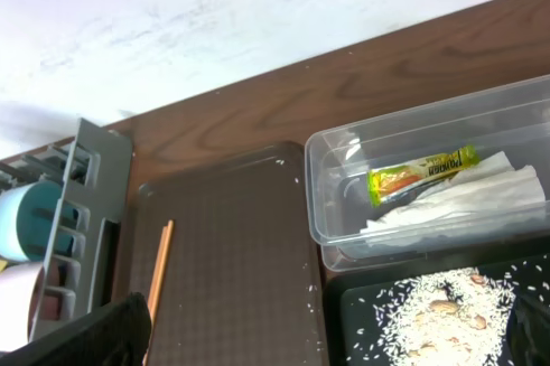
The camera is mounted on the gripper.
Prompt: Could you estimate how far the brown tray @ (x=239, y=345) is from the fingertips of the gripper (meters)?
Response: 0.383

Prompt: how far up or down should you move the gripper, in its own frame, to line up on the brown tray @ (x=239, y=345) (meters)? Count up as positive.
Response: -0.275

